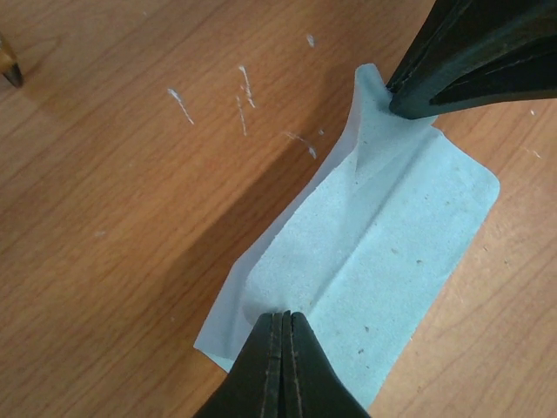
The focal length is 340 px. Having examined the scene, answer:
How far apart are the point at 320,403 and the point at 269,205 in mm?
95

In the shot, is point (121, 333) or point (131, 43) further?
point (131, 43)

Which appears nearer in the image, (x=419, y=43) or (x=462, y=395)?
(x=419, y=43)

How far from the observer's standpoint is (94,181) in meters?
0.136

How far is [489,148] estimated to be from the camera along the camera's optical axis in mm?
158

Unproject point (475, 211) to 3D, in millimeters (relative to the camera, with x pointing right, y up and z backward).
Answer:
(89, 0, -151)

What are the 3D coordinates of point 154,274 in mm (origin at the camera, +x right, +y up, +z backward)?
(-47, -25, -132)

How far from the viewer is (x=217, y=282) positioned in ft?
0.440

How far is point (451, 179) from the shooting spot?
15.3 cm

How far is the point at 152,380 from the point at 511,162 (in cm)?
18.1

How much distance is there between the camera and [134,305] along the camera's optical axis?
12.9 cm

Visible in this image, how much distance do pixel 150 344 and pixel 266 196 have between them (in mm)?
73

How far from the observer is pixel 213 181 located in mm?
141

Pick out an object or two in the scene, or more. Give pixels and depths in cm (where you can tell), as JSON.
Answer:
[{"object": "fabric", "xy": [300, 270]}, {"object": "pale blue cloth", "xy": [383, 252], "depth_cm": 14.3}]

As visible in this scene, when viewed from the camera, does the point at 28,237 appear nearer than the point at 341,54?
Yes

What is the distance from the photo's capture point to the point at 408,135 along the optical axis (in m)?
0.148

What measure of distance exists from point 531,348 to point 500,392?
2.3 cm

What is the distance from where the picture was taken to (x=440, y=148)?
0.154 meters
